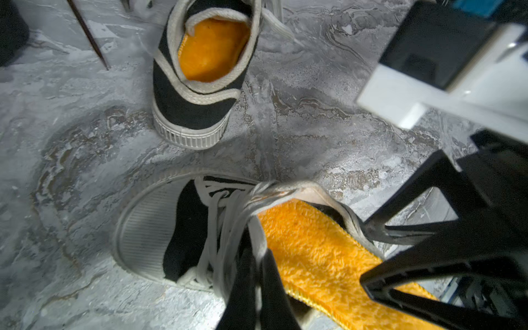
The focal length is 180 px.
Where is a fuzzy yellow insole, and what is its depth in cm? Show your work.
Location: (323, 261)
Opposite edges: (318, 309), (367, 250)
Apparent size = sqrt((367 - 318)^2 + (309 - 250)^2) = 77 px
True size: about 5.6 cm
Depth = focal length * true size / apparent size = 180 * 5.6 / 77 = 13.1 cm
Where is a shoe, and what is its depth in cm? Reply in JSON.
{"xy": [204, 52], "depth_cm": 17.5}
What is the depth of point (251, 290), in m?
0.067
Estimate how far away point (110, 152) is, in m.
0.182
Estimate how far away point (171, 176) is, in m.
0.182
